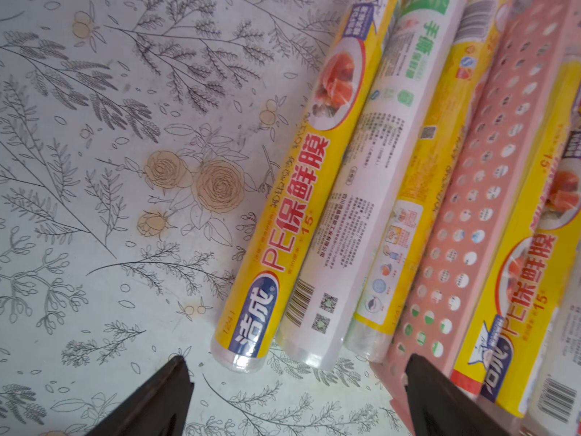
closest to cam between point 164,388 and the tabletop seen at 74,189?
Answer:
Point 164,388
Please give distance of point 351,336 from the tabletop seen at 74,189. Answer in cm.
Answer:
22.2 centimetres
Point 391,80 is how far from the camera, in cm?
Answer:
17.3 centimetres
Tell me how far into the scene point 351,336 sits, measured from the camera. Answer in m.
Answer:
0.177 metres
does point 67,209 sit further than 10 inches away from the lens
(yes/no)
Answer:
No
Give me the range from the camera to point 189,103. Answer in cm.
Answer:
19.2 centimetres
